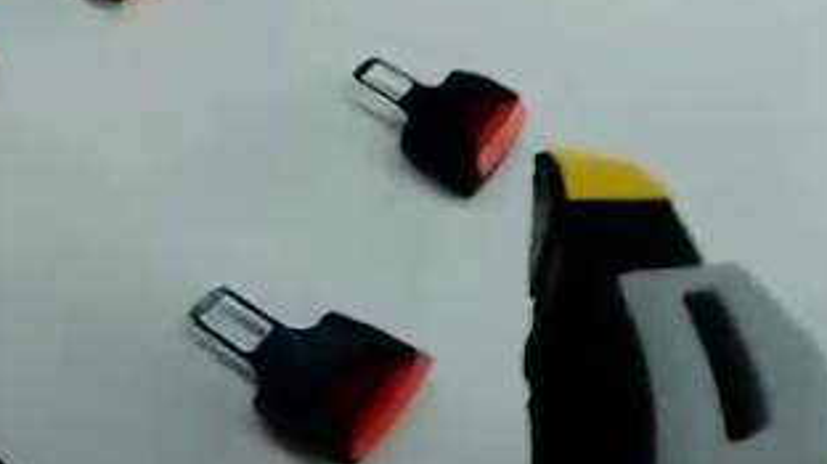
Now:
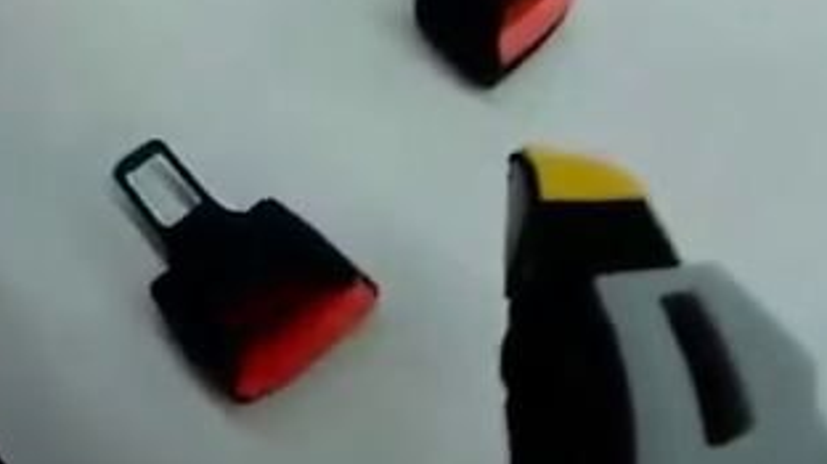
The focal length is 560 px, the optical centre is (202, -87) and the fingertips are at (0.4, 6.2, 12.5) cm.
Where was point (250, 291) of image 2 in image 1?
[341, 379]
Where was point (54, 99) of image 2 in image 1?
[107, 264]
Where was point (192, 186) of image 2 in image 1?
[261, 317]
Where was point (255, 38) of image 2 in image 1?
[273, 188]
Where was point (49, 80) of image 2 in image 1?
[96, 248]
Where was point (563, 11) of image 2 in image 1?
[520, 128]
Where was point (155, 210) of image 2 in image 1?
[235, 341]
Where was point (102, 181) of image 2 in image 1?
[177, 329]
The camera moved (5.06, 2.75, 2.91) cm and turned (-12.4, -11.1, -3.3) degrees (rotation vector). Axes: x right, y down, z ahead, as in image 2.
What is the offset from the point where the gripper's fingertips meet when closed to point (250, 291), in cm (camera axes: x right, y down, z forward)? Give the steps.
In image 1: (341, 379)
Lens distortion: too large to triangulate
Depth by eye: about 11.8 cm
Right of the camera: about 1.2 cm
Down from the camera: about 9.6 cm
From the fingertips = (right, down, depth) - fingertips = (1.2, 9.6, 11.8) - (0.4, 6.2, 12.5) = (0.8, 3.4, -0.7) cm
Between the fingers? no
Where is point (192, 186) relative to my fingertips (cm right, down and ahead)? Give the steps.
In image 1: (261, 317)
Lens distortion: large, but it has little effect on this depth
Corrected for the turn = (261, 317) rotated by (12.4, 11.1, 3.3) degrees = (342, 170)
Disparity in x = 342 - 192 = 150 px
Pixels from centre = 342 - 202 = 140 px
Depth = (focal length * move right - pixels from centre * move ahead) / disparity = (560 * 5.06 - 140 * 2.91) / 150 = (2833.6 - 407.4) / 150 = 2426.2 / 150 = 16.2 cm
Right of the camera: about -0.3 cm
Down from the camera: about 8.7 cm
From the fingertips = (right, down, depth) - fingertips = (-0.3, 8.7, 16.2) - (0.4, 6.2, 12.5) = (-0.7, 2.5, 3.7) cm
Between the fingers? no
